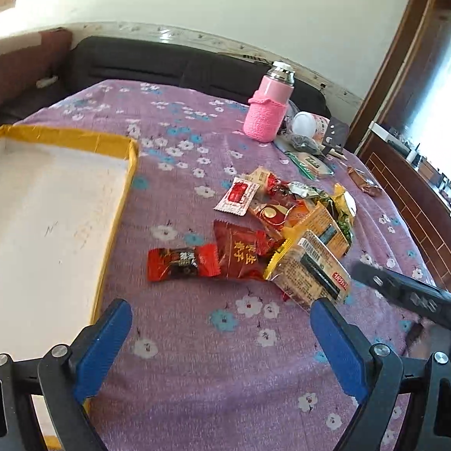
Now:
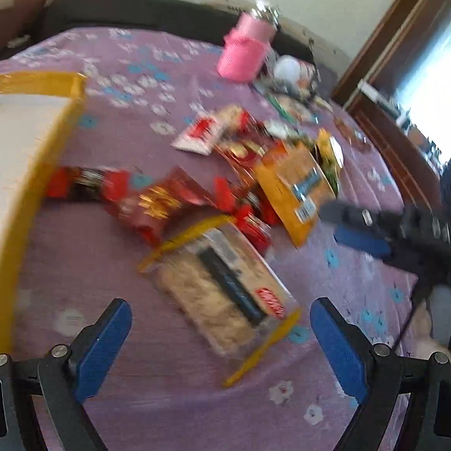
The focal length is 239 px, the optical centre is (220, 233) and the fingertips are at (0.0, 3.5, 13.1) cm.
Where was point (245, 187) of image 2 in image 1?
[275, 243]
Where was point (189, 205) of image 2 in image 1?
[236, 259]
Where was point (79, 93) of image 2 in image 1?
[135, 158]
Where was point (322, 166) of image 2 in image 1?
[337, 219]
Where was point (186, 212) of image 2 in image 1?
[234, 265]
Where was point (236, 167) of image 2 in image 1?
[267, 226]
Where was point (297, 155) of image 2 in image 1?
[315, 213]
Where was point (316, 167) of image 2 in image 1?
[331, 221]
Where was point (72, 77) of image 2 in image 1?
[127, 142]
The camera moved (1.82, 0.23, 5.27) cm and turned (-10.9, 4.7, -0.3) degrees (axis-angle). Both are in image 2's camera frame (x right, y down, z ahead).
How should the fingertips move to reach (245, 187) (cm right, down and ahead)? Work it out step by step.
Match in image 1: (275, 243)
Lens distortion: small
Without the rotation = (275, 243) rotated by (10.9, -4.7, 0.3) degrees = (255, 198)
Parallax in y = 198 - 187 = 11 px
Pixels from centre = 198 - 233 = -35 px
Depth = (focal length × move down - pixels from centre × move ahead) / parallax = (239 × 0.23 - (-35) × 5.27) / 11 = (54.97 - (-184.45)) / 11 = 239.42 / 11 = 21.8 cm
Right of the camera = (x - centre x) × depth / focal length = (245 - 220) × 21.8 / 239 = 2.3 cm
Down from the camera = (y - centre y) × depth / focal length = (187 - 233) × 21.8 / 239 = -4.2 cm
Offset = (right, down, depth) - fingertips = (2.3, -4.2, 21.8) - (0.0, 3.5, 13.1) = (2.3, -7.7, 8.7) cm
Is that point where the fingertips would close? no
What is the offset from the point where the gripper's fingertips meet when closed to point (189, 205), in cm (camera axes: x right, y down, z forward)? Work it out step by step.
Match in image 1: (236, 259)
Lens distortion: small
Without the rotation = (236, 259) rotated by (10.9, -4.7, 0.3) degrees = (216, 213)
Parallax in x = 216 - 189 = 27 px
Pixels from centre = 216 - 220 = -4 px
Depth = (focal length × move right - pixels from centre × move ahead) / parallax = (239 × 1.82 - (-4) × 5.27) / 27 = (434.98 - (-21.08)) / 27 = 456.06 / 27 = 16.9 cm
Right of the camera = (x - centre x) × depth / focal length = (189 - 220) × 16.9 / 239 = -2.2 cm
Down from the camera = (y - centre y) × depth / focal length = (205 - 233) × 16.9 / 239 = -2.0 cm
Offset = (right, down, depth) - fingertips = (-2.2, -2.0, 16.9) - (0.0, 3.5, 13.1) = (-2.2, -5.5, 3.8) cm
Is that point where the fingertips would close? no
